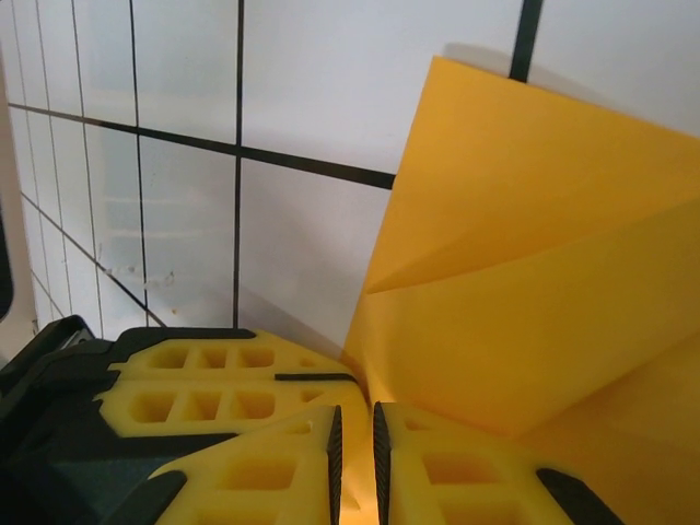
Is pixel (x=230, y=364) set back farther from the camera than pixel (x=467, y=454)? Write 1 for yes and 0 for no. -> 1
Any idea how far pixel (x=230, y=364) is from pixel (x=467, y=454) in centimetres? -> 7
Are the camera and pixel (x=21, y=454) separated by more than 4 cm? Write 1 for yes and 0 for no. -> 1
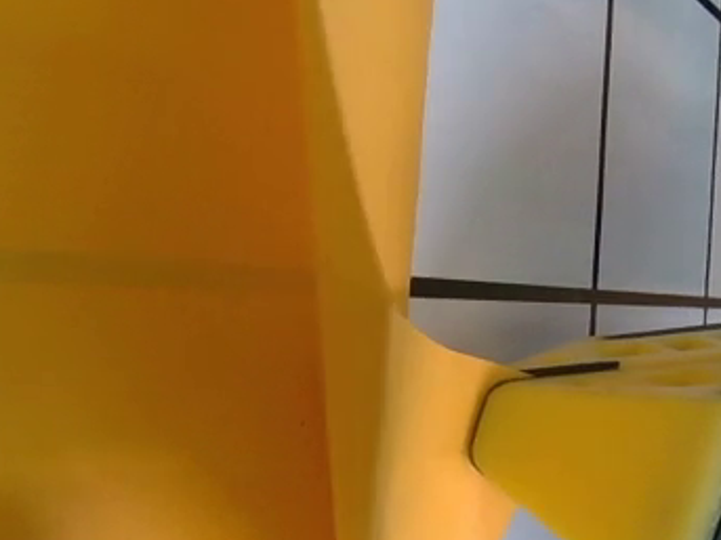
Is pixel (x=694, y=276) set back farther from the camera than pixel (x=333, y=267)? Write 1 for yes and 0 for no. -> 1
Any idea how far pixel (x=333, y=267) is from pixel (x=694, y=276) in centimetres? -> 19
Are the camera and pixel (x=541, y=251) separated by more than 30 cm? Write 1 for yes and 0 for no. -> 0
